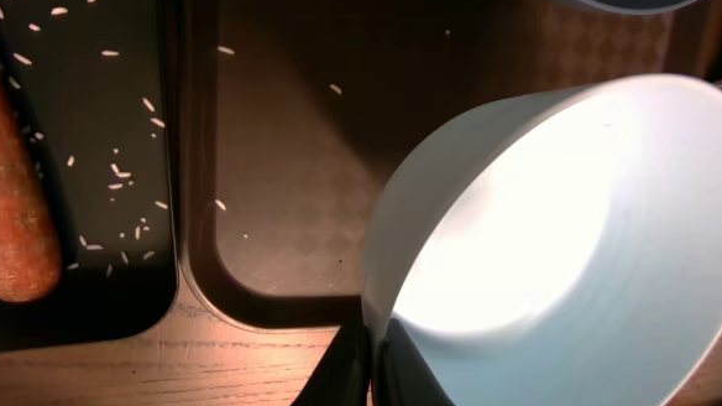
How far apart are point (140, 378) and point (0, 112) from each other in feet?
0.471

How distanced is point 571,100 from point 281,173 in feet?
0.510

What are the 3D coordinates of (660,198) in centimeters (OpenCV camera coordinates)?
(9.6, -0.1, 12.5)

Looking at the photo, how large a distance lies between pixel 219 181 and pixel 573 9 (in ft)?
0.727

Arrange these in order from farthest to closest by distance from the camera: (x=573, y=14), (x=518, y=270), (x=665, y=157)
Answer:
(x=573, y=14) → (x=518, y=270) → (x=665, y=157)

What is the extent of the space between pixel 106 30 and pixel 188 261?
0.110 meters

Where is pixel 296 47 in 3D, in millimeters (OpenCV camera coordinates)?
(-32, -76, 197)

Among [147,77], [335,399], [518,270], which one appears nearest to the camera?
[335,399]

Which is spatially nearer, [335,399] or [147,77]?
[335,399]

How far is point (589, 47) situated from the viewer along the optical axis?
237mm

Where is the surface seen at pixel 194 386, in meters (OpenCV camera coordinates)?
(-0.092, 0.102, 0.225)

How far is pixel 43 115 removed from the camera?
0.177 metres

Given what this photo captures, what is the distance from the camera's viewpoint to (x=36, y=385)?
0.204m

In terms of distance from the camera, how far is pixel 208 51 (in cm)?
18.5

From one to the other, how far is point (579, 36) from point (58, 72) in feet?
0.891

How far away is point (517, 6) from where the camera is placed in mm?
220

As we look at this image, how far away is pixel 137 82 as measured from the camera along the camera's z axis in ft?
0.598

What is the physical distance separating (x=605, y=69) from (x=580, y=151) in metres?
0.160

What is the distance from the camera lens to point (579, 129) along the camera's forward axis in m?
0.117

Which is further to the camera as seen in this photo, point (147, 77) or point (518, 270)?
point (147, 77)

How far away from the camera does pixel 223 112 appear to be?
0.639 feet

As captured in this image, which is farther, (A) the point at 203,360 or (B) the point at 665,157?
(A) the point at 203,360

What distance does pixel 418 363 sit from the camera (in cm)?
7.2
